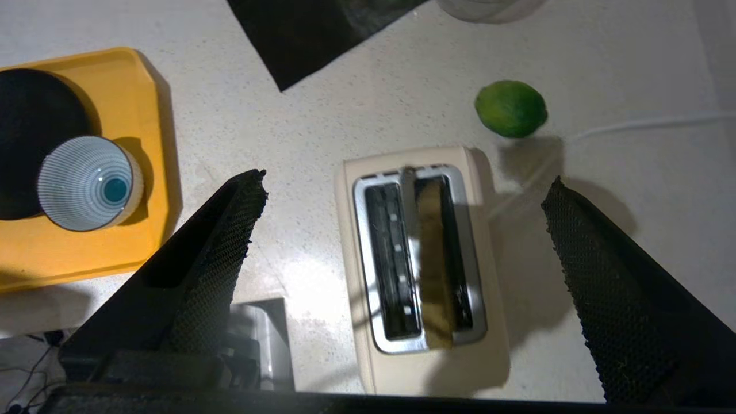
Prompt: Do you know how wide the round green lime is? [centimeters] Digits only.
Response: 7.7

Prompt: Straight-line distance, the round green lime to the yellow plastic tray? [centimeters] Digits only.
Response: 45.4

